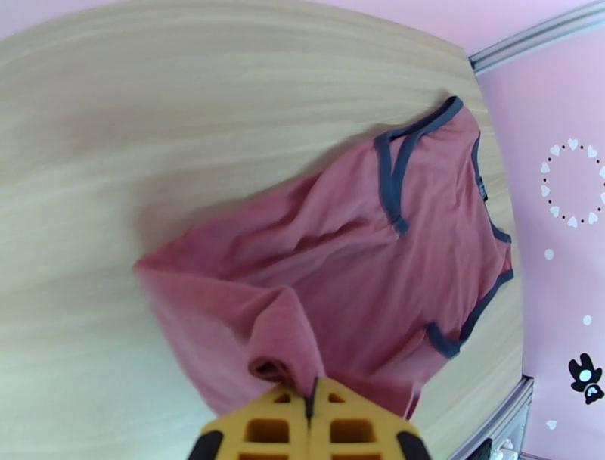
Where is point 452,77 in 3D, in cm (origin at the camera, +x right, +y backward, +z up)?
(24.7, -44.0, 26.8)

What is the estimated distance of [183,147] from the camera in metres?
0.247

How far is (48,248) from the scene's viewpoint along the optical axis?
187mm

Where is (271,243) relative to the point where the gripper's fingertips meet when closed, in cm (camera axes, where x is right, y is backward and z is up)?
(-3.2, -17.4, 4.2)

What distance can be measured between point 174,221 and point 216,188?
45 millimetres

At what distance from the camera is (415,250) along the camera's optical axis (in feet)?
1.173

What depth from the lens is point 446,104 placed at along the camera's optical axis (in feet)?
1.323

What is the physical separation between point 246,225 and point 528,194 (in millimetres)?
572

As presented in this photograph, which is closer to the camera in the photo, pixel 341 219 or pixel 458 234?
pixel 341 219

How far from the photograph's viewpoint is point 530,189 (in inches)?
20.19

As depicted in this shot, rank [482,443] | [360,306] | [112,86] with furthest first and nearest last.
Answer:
[482,443]
[360,306]
[112,86]

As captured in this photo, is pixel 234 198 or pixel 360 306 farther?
pixel 360 306

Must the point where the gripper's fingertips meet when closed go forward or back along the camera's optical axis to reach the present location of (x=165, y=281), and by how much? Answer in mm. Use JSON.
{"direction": "forward", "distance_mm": 109}

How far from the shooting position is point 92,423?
18.6 centimetres

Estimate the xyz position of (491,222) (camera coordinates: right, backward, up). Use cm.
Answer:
(29.8, -44.5, 2.2)

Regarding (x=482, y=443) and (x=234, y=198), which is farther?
(x=482, y=443)

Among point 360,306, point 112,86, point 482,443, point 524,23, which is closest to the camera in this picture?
point 112,86

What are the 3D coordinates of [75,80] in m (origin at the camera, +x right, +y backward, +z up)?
(-0.211, -0.198, 0.142)

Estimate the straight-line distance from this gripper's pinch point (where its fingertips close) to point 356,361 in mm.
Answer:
235

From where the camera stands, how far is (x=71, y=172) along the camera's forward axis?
20.0 cm

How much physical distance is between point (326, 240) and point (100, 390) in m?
0.246

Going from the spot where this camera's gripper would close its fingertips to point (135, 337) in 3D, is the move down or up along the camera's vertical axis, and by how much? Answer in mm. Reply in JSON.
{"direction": "down", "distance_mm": 32}

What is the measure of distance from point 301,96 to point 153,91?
0.148 meters

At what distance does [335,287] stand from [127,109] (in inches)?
10.01

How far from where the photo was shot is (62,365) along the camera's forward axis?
0.598ft

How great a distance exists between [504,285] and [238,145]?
1.566 ft

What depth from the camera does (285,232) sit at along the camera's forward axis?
0.882 feet
